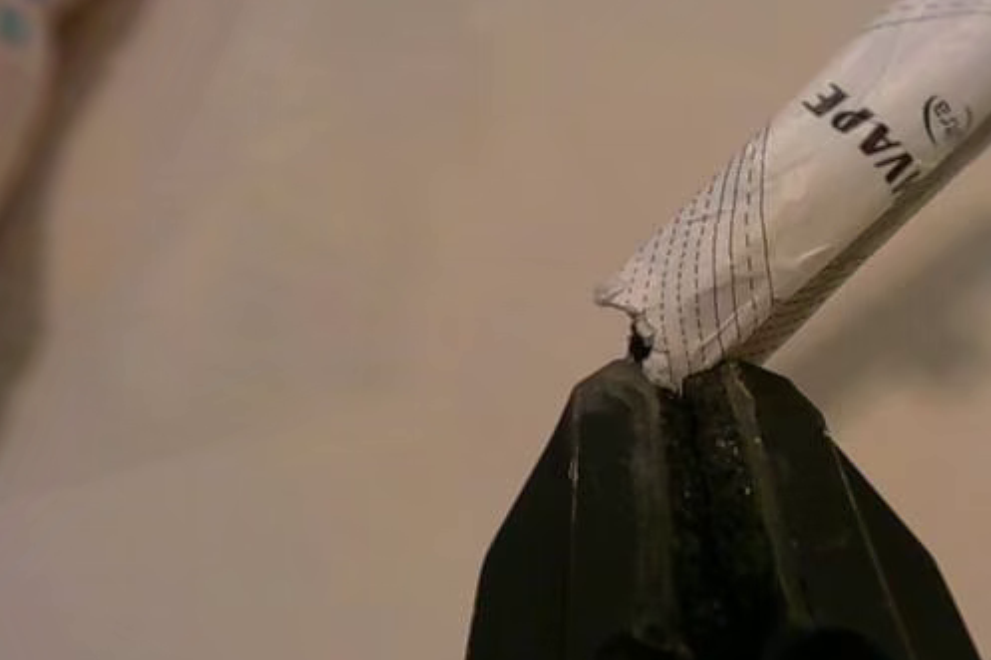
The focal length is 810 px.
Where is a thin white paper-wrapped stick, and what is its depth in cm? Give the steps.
Position in the image: (906, 102)
Edges: (863, 33), (978, 154)
Apparent span = sqrt((978 - 863)**2 + (154 - 33)**2) = 167 px
Actual span ~ 1.9 cm
Depth = focal length * actual span / apparent span = 810 * 1.9 / 167 = 9.2 cm
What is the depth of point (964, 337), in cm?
17.7
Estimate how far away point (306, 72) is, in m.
0.31
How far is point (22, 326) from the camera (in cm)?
23.7
